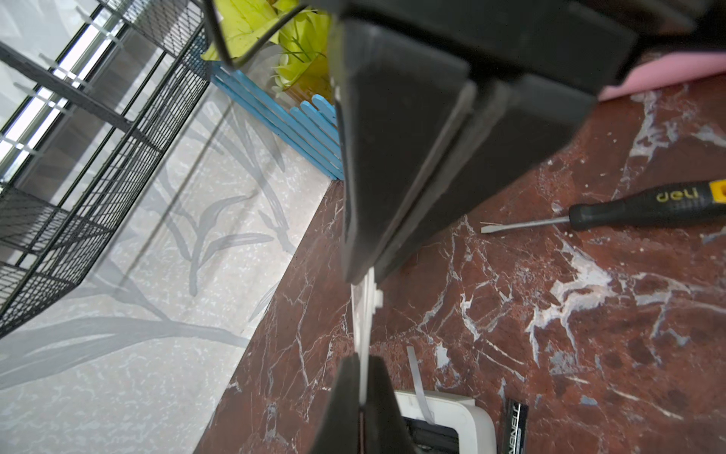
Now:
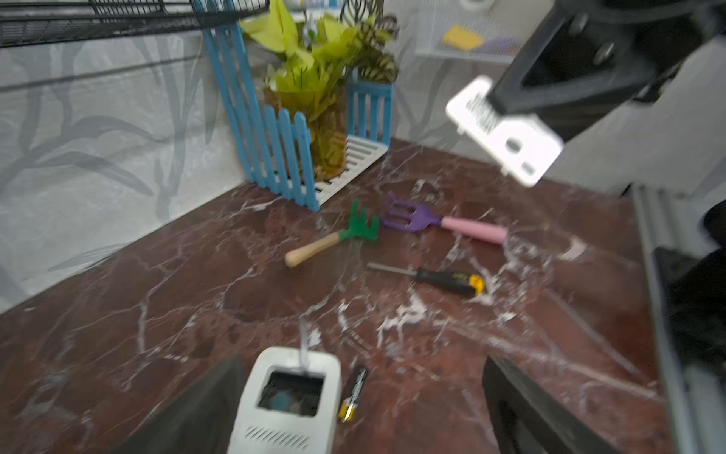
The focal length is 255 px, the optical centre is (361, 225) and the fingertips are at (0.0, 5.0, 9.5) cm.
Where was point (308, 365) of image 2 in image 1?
[433, 417]
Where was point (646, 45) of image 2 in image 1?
out of view
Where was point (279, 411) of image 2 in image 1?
out of view
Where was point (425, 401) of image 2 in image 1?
out of view
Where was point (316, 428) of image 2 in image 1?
out of view
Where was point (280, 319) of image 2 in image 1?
[399, 335]
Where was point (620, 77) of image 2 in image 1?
out of view
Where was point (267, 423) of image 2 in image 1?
out of view
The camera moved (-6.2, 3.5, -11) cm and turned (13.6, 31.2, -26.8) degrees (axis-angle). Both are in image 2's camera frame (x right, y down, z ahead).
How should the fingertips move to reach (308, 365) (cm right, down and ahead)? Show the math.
Match in image 1: (433, 417)
Lens distortion: small
Without the rotation = (433, 417) rotated by (-13.6, -31.2, 26.8) degrees = (141, 546)
Parallax in y = 546 - 365 = 181 px
Pixels from centre = 546 - 225 = 321 px
Depth = (focal length · move down - pixels from centre · move ahead) / parallax = (255 · 3.5 - 321 · (-11)) / 181 = (892.5 - (-3531)) / 181 = 4423.5 / 181 = 24.4 cm
Right of the camera ≈ -5.1 cm
Down from the camera ≈ 12.5 cm
From the fingertips = (right, down, depth) - fingertips = (-5.1, 12.5, 24.4) - (0.0, 5.0, 9.5) = (-5.1, 7.5, 14.9) cm
If I closed now, would that point be between the fingertips? no
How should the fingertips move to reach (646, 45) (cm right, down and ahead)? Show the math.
Match in image 1: out of view, so can't triangulate
Depth ≈ 13.2 cm
Right of the camera ≈ 14.8 cm
Down from the camera ≈ -8.7 cm
From the fingertips = (right, down, depth) - fingertips = (14.8, -8.7, 13.2) - (0.0, 5.0, 9.5) = (14.8, -13.7, 3.7) cm
If I closed now, would that point be between the fingertips? no
